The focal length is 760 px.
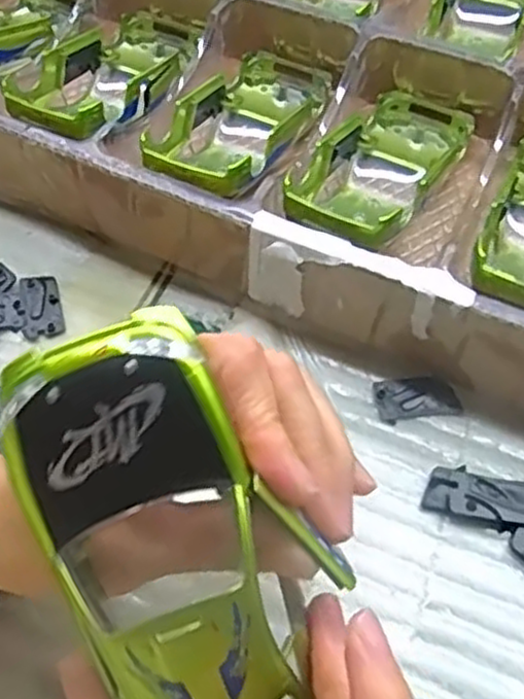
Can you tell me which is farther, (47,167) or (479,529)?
(47,167)

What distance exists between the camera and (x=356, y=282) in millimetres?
302

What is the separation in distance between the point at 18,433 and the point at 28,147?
0.200 m

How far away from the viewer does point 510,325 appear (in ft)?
0.941

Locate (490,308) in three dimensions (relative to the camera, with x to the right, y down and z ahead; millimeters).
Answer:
(85, -16, 289)

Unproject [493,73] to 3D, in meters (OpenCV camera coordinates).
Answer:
(0.116, -0.139, 0.374)

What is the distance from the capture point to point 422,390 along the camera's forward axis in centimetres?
32.4

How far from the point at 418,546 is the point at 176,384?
15.4 centimetres

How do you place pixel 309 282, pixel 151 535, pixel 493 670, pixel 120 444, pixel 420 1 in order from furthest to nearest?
pixel 420 1 → pixel 309 282 → pixel 493 670 → pixel 151 535 → pixel 120 444

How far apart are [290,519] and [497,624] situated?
127 millimetres

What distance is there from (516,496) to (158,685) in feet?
0.553

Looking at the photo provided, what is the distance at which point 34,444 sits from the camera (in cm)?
17.3

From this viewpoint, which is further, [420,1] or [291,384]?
[420,1]

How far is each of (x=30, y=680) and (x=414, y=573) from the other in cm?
13.6

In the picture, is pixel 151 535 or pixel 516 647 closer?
pixel 151 535

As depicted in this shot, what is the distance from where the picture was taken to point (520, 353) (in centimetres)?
29.3

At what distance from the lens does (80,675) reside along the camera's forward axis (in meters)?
0.199

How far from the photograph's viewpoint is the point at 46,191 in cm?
35.7

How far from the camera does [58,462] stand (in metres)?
0.172

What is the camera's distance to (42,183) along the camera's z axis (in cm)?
35.3

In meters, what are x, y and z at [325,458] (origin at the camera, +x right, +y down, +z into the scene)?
(0.016, 0.027, 0.198)

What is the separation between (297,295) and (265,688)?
17.0cm

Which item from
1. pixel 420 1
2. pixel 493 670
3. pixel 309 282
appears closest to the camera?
pixel 493 670
